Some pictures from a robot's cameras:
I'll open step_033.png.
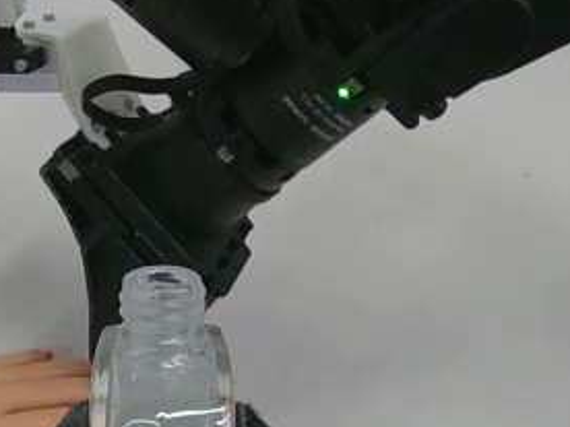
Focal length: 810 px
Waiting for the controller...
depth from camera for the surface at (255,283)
521 millimeters
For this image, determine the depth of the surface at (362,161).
611 millimeters
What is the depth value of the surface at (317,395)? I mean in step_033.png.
468 millimeters
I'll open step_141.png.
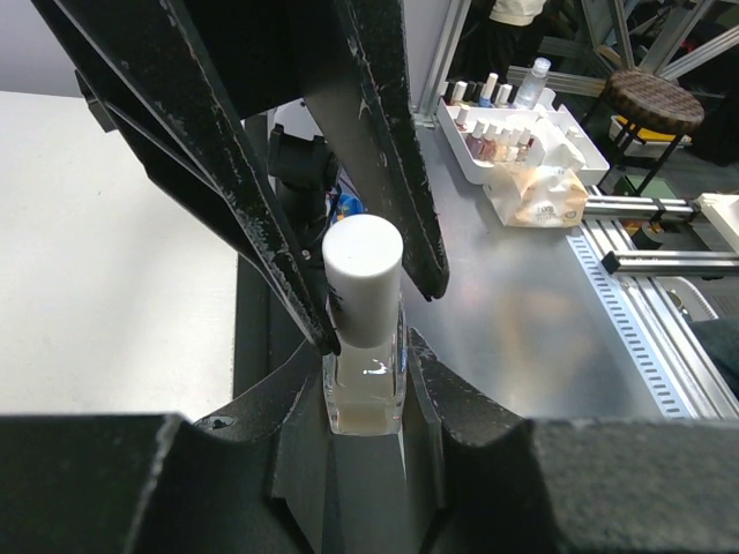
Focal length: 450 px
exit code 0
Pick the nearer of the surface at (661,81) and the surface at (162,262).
the surface at (162,262)
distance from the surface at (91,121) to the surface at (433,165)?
538 millimeters
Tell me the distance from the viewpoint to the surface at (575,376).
565 millimeters
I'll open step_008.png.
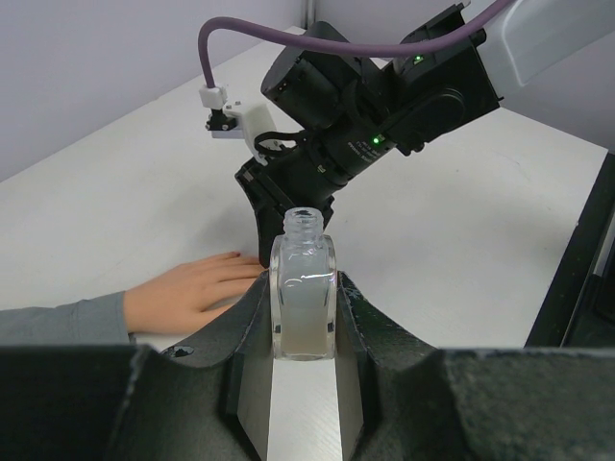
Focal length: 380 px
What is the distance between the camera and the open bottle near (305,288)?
131 millimeters
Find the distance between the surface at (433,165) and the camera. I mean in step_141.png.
774 millimeters
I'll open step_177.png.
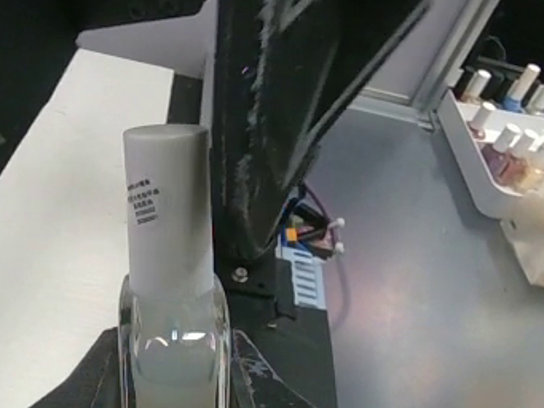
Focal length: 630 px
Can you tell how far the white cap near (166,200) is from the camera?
108 millimeters
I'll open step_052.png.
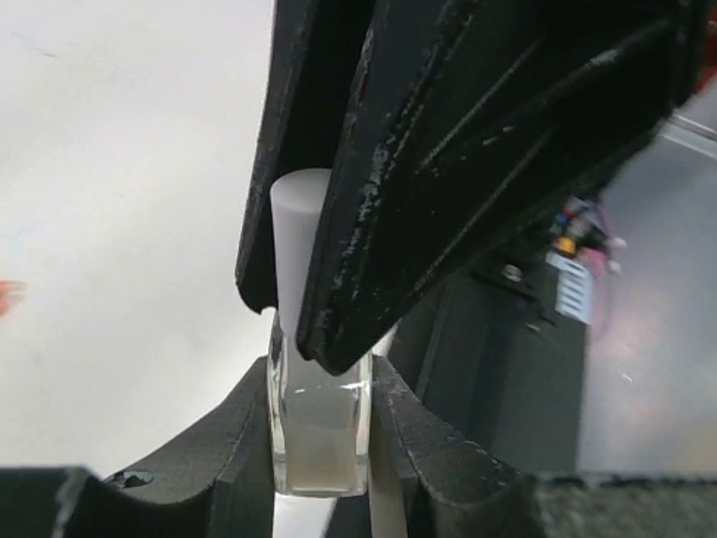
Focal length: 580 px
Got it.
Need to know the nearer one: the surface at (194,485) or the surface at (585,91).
the surface at (194,485)
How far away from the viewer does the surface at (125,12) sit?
640 millimeters
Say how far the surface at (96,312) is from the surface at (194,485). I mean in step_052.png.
390 millimeters
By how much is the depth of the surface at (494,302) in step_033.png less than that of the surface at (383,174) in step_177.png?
230 millimeters
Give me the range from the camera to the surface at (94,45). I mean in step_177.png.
799 millimeters
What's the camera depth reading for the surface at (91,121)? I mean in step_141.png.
674 millimeters
